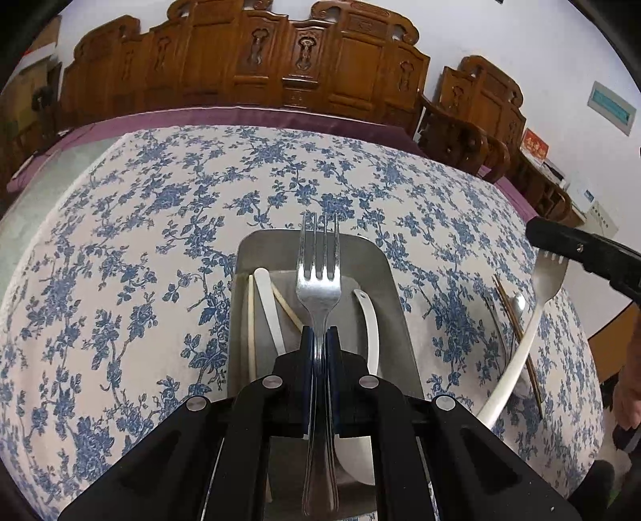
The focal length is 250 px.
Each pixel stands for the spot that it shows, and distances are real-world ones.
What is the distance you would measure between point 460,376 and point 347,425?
203mm

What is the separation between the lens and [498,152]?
62.2 centimetres

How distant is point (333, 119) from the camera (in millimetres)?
902

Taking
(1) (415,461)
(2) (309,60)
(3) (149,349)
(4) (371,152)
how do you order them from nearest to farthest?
(1) (415,461) < (3) (149,349) < (4) (371,152) < (2) (309,60)

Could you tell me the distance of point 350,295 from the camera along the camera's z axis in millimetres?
234

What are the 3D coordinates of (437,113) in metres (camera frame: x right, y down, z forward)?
(0.487, -0.660, 0.780)

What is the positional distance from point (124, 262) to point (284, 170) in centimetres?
26.5

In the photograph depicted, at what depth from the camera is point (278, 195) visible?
0.314 metres

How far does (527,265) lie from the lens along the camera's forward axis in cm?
37.2

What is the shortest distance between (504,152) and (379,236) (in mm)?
736

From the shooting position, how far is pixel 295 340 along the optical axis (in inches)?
7.76

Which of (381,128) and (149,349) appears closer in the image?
(149,349)

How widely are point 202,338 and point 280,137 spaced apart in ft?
1.363

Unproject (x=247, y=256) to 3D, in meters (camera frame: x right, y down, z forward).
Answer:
(-0.060, -0.013, 0.195)

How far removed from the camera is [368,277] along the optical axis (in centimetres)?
22.7

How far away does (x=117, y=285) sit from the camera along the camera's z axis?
7.33 inches

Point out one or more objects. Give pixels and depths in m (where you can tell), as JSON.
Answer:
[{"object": "white spoon", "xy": [371, 321], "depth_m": 0.209}, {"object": "white plastic fork", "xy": [537, 317]}, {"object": "metal fork", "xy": [318, 292], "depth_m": 0.143}, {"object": "metal spoon", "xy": [519, 305], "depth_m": 0.265}, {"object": "white flat utensil", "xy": [269, 309], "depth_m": 0.203}, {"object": "blue-flowered tablecloth", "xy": [160, 241], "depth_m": 0.229}]

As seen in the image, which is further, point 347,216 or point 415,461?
point 347,216
